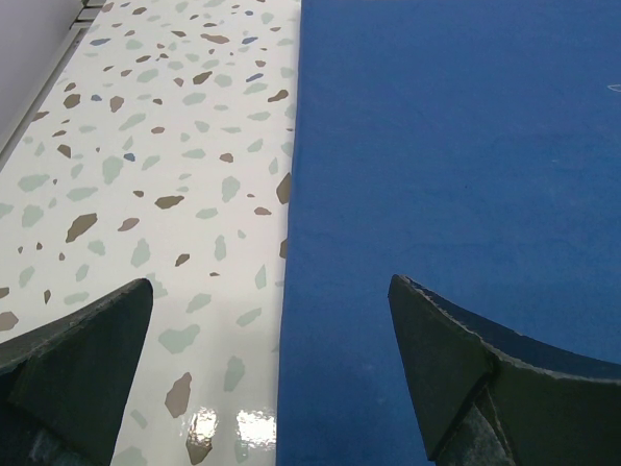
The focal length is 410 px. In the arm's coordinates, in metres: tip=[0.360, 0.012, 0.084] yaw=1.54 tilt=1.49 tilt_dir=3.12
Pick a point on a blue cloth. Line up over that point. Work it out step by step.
Blue cloth: pixel (457, 166)
Spot straight below the gripper: (289, 352)
Offset right in the image ≈ 0.111 m
Offset up in the image ≈ 0.118 m
Image right, in the arm's axes = (cos(yaw), sin(yaw)) = (cos(1.54), sin(1.54)) = (0.031, 1.000)
Image up, in the arm's axes = (-sin(yaw), cos(yaw)) = (-1.000, 0.031)
Move = offset right · image right + offset up · image up = 0.111 · (0.031, 1.000) + 0.118 · (-1.000, 0.031) = (-0.115, 0.115) m
Goal = tip + move = (0.360, 0.012) + (-0.115, 0.115) = (0.245, 0.127) m
Length of the move = √((-0.115)² + 0.115²) = 0.163 m
Lined up before the move (within 0.02 m)? 0.163 ≥ 0.02, so no
